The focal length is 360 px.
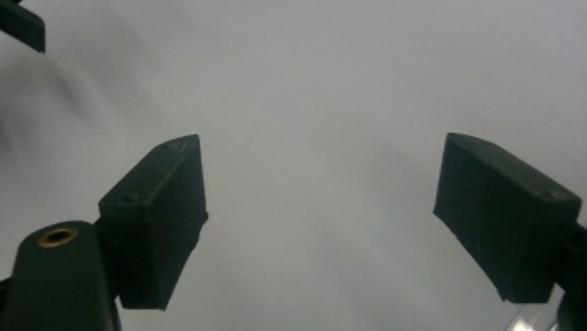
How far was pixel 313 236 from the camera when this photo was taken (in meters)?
0.204

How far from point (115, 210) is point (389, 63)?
0.220 metres

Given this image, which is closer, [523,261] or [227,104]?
[523,261]

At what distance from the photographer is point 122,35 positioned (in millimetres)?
356

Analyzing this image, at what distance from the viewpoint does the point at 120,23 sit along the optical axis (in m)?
0.367

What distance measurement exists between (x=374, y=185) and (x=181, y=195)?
0.143 meters

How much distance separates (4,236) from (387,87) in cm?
30.6

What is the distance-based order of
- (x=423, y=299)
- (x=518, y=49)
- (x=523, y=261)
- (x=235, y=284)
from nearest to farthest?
(x=523, y=261) → (x=423, y=299) → (x=235, y=284) → (x=518, y=49)

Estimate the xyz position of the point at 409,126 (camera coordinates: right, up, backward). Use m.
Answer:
(0.072, 0.024, -0.220)

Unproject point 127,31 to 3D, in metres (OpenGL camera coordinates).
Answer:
(-0.167, 0.134, -0.357)

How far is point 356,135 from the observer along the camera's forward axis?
22.7 centimetres

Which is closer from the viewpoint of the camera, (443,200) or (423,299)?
(443,200)

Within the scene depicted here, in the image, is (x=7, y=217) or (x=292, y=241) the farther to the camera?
(x=7, y=217)

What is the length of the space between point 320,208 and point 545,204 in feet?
0.480

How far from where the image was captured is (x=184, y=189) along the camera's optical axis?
8.7cm

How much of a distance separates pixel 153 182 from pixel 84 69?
0.336 metres

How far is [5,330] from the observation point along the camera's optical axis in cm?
5.0

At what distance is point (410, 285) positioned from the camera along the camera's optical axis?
178mm

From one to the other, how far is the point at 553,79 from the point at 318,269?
0.582 feet

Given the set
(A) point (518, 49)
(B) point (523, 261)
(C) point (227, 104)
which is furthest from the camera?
(C) point (227, 104)

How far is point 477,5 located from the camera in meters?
0.249

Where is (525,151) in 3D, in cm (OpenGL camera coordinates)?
(12.7, 0.8, -19.3)

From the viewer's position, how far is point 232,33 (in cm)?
30.8
